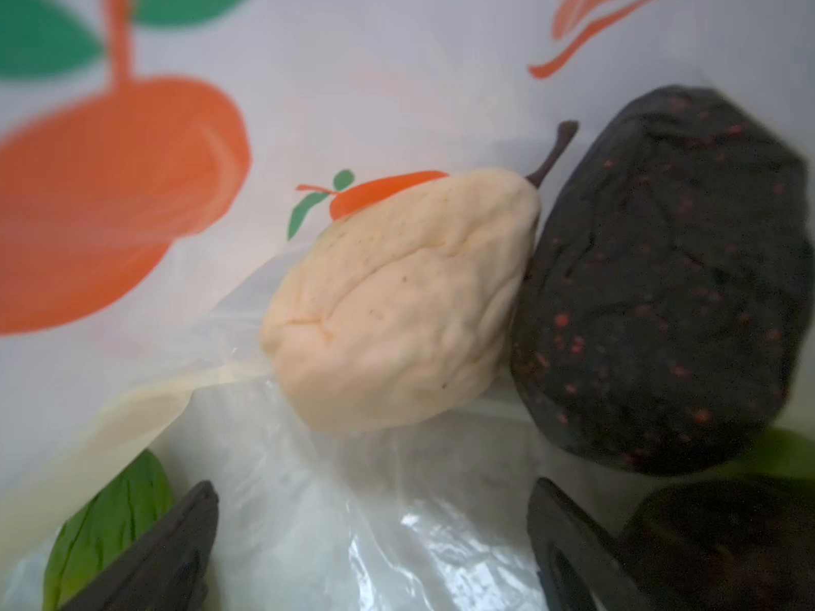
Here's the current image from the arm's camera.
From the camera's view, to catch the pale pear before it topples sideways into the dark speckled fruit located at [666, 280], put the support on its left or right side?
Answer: right
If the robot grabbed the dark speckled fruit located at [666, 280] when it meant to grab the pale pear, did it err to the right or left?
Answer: right
